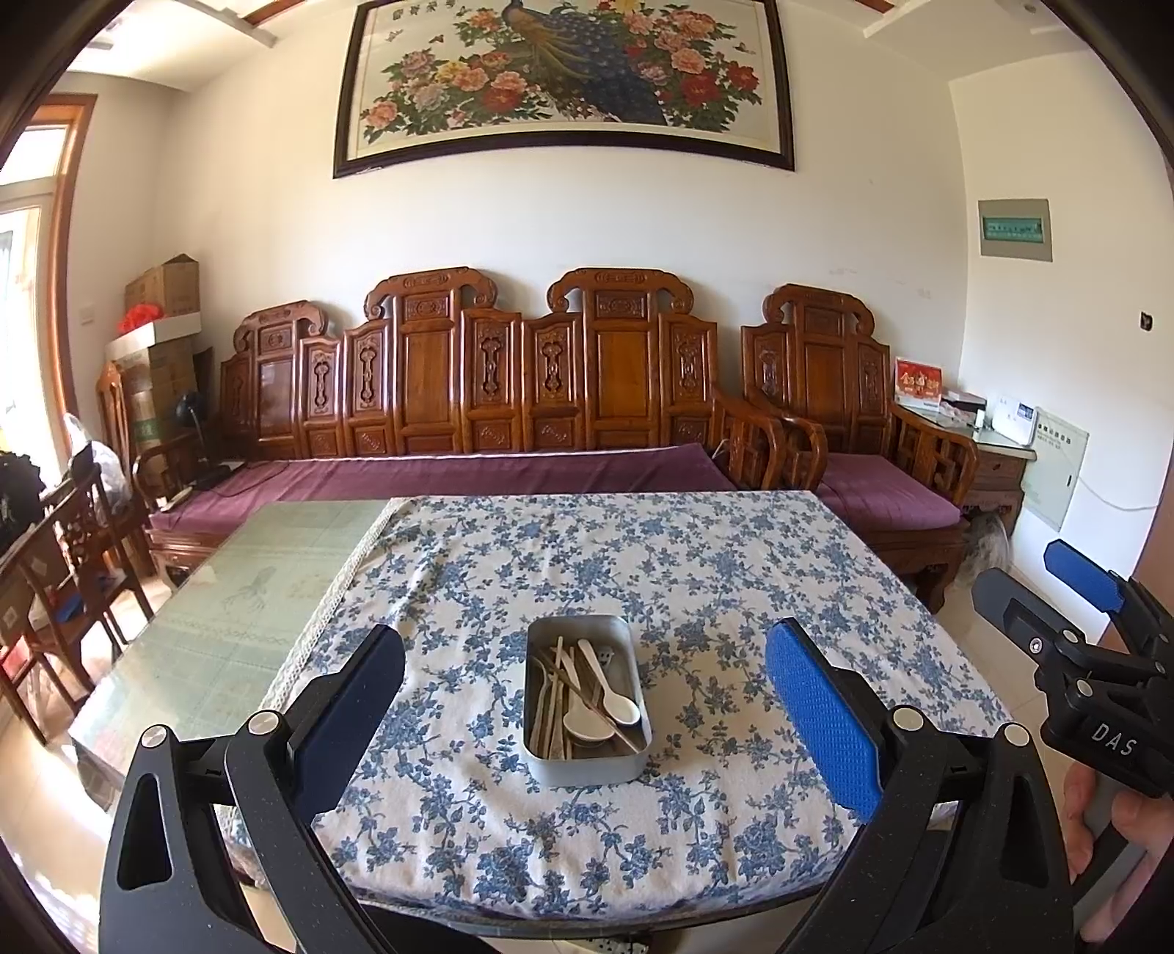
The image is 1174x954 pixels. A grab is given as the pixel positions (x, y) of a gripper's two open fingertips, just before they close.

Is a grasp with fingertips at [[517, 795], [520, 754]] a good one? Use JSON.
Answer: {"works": false, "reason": "off_balance"}

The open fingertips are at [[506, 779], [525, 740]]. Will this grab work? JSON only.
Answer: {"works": false, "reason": "slips"}

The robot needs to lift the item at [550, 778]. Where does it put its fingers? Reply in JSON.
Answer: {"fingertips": [[577, 755], [577, 798]]}

